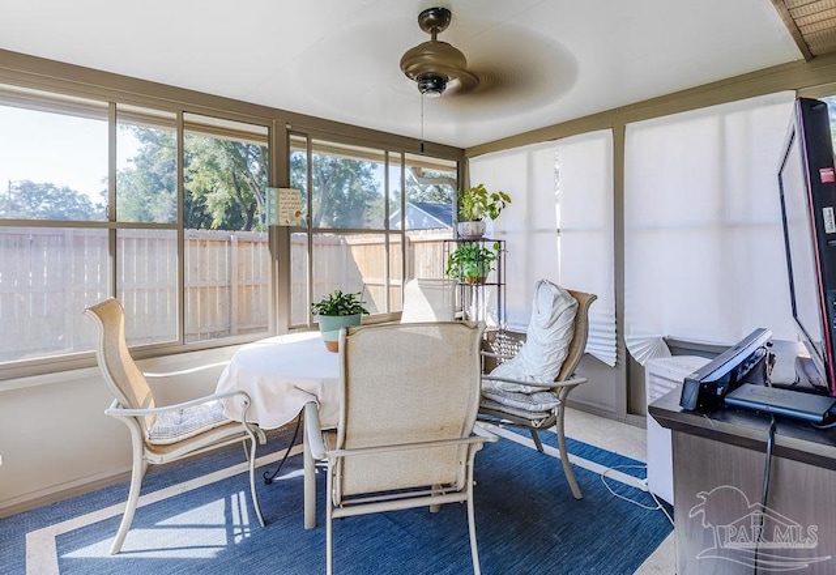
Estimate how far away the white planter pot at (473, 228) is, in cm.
376.4
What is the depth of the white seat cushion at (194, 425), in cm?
209.6
